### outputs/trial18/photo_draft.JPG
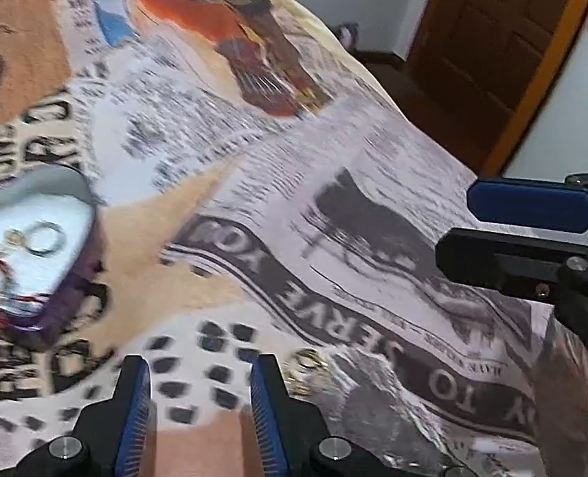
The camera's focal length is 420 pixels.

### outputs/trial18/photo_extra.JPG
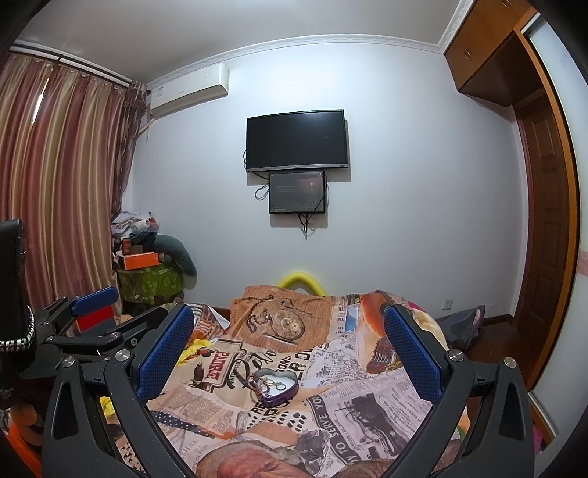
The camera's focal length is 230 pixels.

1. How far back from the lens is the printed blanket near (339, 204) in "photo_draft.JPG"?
about 26.7cm
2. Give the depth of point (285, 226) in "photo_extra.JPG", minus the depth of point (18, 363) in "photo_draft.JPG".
147.8cm
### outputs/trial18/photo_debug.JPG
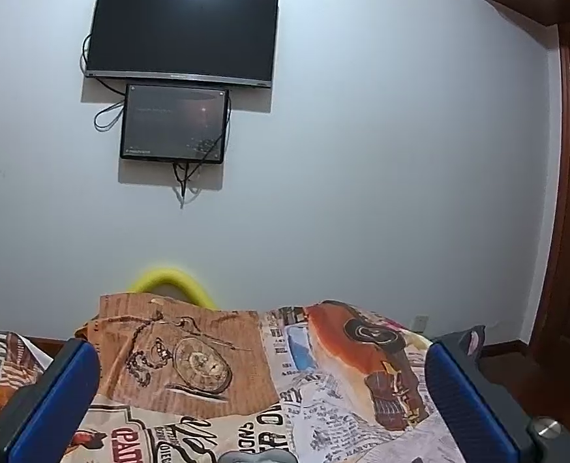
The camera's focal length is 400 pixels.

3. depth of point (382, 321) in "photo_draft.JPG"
about 19.8cm
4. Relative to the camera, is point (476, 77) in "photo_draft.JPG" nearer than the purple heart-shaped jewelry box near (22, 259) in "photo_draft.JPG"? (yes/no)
no
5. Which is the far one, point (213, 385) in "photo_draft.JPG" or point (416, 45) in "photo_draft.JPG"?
point (416, 45) in "photo_draft.JPG"
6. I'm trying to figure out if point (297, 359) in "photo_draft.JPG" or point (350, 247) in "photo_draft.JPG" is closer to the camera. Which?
point (297, 359) in "photo_draft.JPG"
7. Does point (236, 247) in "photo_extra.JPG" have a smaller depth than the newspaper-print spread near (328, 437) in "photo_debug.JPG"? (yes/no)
no
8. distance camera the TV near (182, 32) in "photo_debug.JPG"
about 136.0cm
